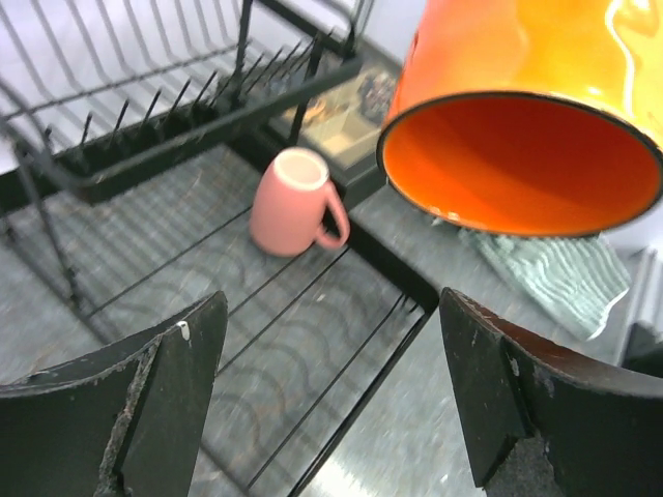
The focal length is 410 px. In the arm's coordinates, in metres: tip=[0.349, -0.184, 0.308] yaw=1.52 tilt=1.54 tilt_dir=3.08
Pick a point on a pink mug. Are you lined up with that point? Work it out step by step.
Pink mug: pixel (295, 188)
Going straight down, the gripper lands at: (257, 459)
Error right in the image: about 0.000 m
Error up in the image: about 0.223 m
Image right, in the arm's axes = (cos(yaw), sin(yaw)) = (cos(1.52), sin(1.52)) = (0.051, 0.999)
Image up, in the arm's axes = (-sin(yaw), cos(yaw)) = (-0.999, 0.051)
Move = error right * image right + error up * image up = 0.000 * (0.051, 0.999) + 0.223 * (-0.999, 0.051) = (-0.223, 0.011) m
Goal = tip + move = (0.349, -0.184) + (-0.223, 0.011) = (0.126, -0.173) m
Length of the move = sqrt((-0.223)^2 + 0.011^2) = 0.223 m
Lined up (within 0.02 m)? 0.223 >= 0.02, so no
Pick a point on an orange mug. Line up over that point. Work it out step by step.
Orange mug: pixel (523, 128)
Going straight down, the gripper lands at: (257, 459)
Error right in the image: about 0.071 m
Error up in the image: about 0.067 m
Image right, in the arm's axes = (cos(yaw), sin(yaw)) = (cos(1.52), sin(1.52)) = (0.051, 0.999)
Image up, in the arm's axes = (-sin(yaw), cos(yaw)) = (-0.999, 0.051)
Move = error right * image right + error up * image up = 0.071 * (0.051, 0.999) + 0.067 * (-0.999, 0.051) = (-0.063, 0.074) m
Goal = tip + move = (0.349, -0.184) + (-0.063, 0.074) = (0.286, -0.110) m
Length of the move = sqrt((-0.063)^2 + 0.074^2) = 0.097 m
Lined up already (within 0.02 m)? 0.097 >= 0.02, so no
